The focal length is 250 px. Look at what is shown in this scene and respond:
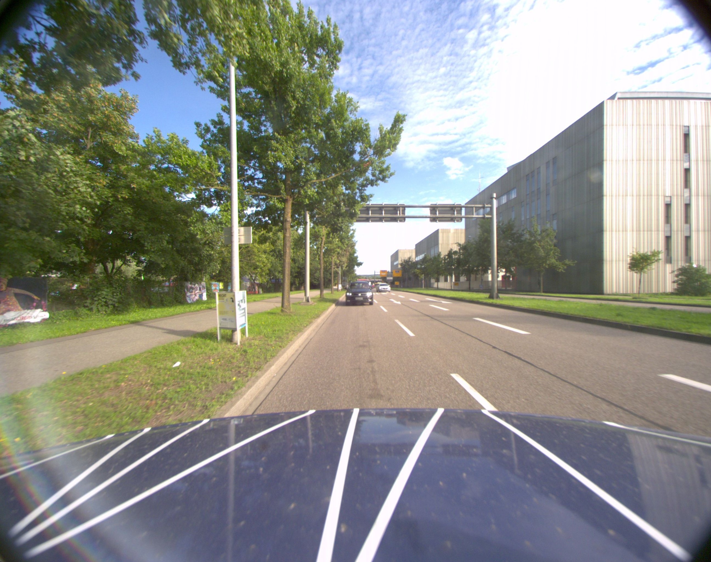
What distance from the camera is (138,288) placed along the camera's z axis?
14.7 meters

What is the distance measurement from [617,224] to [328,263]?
35584 millimetres

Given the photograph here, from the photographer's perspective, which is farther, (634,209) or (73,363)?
(634,209)

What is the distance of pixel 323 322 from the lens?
10.4 meters

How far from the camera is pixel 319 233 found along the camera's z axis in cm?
2014

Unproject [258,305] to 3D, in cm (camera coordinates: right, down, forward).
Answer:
(-633, 141, 1600)

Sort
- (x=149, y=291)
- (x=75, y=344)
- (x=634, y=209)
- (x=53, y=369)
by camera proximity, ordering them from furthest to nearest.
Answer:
(x=634, y=209) → (x=149, y=291) → (x=75, y=344) → (x=53, y=369)

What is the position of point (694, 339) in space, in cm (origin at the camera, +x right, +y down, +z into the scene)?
(778, 127, 576)

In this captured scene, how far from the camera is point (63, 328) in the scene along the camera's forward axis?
8.81 meters

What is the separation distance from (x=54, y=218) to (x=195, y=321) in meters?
4.90

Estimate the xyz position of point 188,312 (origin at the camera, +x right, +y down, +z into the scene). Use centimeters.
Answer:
(-794, 137, 1175)

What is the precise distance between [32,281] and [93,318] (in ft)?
9.37

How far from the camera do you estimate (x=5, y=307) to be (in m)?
8.08

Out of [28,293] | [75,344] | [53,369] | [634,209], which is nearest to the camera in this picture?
[53,369]

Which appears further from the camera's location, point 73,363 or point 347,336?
point 347,336

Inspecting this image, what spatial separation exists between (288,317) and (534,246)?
33.1m

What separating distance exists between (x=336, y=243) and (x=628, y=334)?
24.4 m

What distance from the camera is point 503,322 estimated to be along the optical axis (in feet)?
30.6

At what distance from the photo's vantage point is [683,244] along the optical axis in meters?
30.1

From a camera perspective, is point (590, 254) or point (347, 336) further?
point (590, 254)

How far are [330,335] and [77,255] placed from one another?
8.53 m

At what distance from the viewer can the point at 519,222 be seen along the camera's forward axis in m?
45.9

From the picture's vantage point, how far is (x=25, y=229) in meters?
6.52
